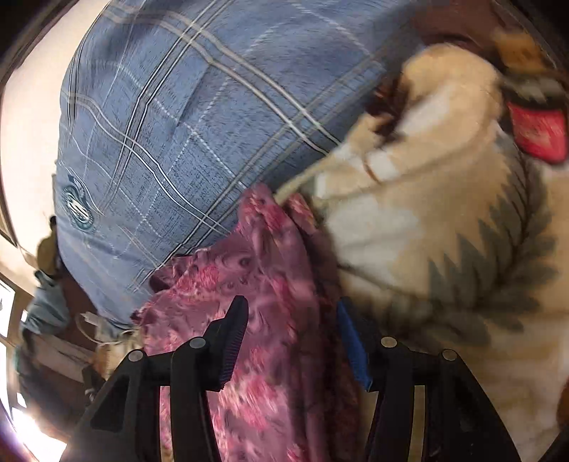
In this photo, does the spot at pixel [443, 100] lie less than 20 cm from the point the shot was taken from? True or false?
True
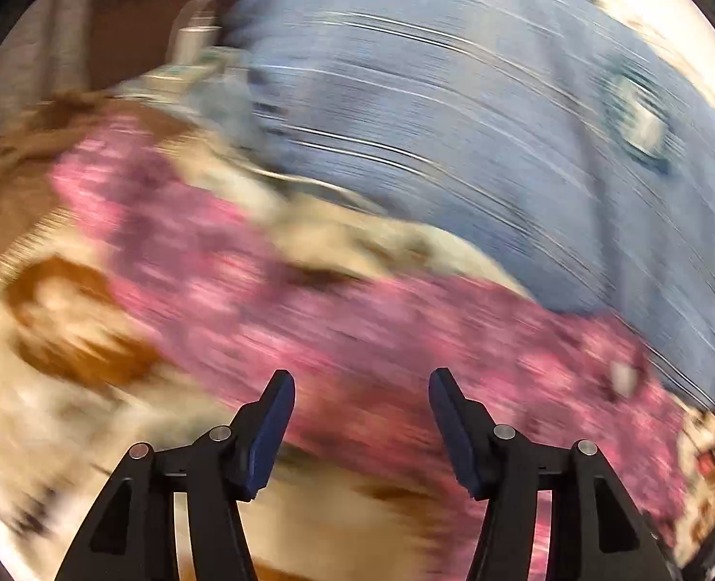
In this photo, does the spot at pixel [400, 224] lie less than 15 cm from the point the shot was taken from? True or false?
False
